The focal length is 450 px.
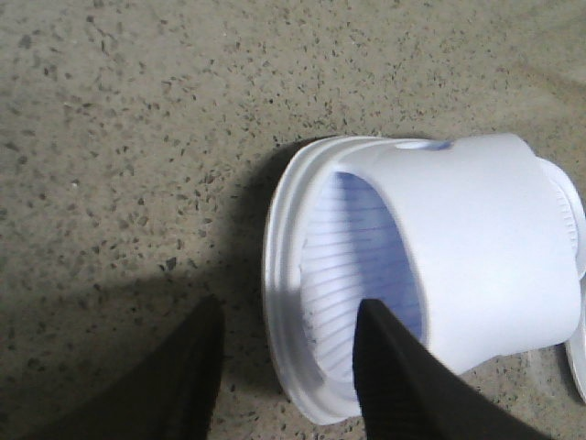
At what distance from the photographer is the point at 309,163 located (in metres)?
0.16

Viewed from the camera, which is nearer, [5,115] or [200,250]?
[5,115]

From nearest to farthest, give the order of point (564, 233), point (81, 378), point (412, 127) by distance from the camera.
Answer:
1. point (81, 378)
2. point (564, 233)
3. point (412, 127)

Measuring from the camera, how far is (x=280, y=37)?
0.619ft

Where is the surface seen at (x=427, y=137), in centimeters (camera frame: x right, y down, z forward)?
(7.1, -3.4, 24.1)

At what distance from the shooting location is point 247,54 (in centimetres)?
17.6

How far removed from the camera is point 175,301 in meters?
0.14

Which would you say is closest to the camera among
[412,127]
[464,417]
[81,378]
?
[464,417]

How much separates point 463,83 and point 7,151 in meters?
0.24

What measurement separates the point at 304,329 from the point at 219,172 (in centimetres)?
6.2

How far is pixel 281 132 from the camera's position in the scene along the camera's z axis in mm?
180

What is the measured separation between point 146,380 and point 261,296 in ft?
0.29

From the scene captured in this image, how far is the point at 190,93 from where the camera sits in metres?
0.16

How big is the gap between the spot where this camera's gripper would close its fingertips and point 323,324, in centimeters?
2.7

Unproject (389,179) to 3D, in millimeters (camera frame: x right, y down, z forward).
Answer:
(33, -8, 154)

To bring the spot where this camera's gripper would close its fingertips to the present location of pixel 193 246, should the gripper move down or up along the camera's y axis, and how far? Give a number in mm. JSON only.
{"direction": "up", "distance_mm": 19}

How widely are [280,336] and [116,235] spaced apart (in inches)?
2.23

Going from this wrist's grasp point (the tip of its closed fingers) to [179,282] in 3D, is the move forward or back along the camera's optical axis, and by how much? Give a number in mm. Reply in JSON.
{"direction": "forward", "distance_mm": 27}

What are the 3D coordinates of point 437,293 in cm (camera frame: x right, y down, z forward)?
(4.7, 3.0, 14.9)

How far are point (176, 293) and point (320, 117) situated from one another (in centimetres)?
9.7

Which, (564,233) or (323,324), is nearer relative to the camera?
(323,324)

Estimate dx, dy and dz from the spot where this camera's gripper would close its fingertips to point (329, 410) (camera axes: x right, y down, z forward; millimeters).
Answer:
(11, 28, 17)

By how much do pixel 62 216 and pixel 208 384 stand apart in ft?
0.22

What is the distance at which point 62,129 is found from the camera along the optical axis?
0.13 m

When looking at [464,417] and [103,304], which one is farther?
[103,304]

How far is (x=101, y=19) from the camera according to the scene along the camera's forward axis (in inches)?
5.64

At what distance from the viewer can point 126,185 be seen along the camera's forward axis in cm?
13.9
